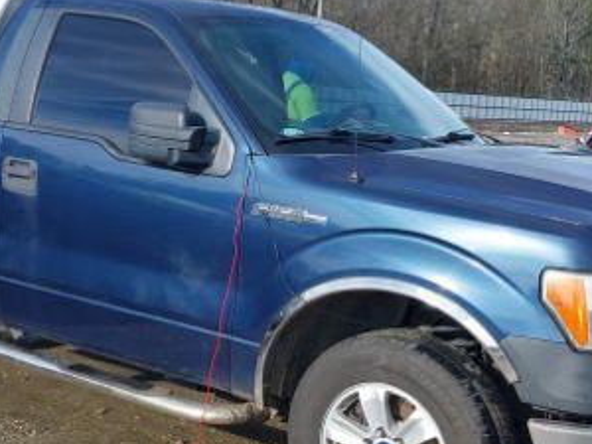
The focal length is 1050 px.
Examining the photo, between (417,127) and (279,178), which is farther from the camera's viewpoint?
(417,127)

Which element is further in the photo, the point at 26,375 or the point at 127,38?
the point at 26,375

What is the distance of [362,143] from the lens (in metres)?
4.34

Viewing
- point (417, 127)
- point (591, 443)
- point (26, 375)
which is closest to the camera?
point (591, 443)

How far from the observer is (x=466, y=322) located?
11.4 feet

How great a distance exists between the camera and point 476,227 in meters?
3.51

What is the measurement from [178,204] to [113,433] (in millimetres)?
1423

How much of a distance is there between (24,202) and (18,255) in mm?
249

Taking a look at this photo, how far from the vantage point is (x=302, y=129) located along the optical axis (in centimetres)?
425

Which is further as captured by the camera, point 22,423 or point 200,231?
point 22,423

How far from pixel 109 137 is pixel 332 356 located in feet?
4.67

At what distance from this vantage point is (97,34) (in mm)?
4688

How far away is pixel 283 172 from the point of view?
3.94m

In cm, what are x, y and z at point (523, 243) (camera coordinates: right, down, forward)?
(73, 7, 341)

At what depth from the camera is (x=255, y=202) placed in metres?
3.96

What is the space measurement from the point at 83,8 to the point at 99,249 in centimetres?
114

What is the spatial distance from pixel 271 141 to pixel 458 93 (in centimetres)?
6930

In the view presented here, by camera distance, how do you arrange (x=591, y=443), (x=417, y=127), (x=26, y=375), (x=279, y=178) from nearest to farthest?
(x=591, y=443)
(x=279, y=178)
(x=417, y=127)
(x=26, y=375)

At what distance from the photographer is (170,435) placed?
5.01 meters

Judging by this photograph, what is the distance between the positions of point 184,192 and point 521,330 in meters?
1.47

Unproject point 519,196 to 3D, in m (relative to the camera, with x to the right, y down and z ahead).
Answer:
(0.77, -0.09, 3.64)

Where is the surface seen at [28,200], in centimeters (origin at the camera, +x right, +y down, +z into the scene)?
(-119, -10, 464)

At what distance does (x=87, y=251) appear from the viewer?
14.6ft
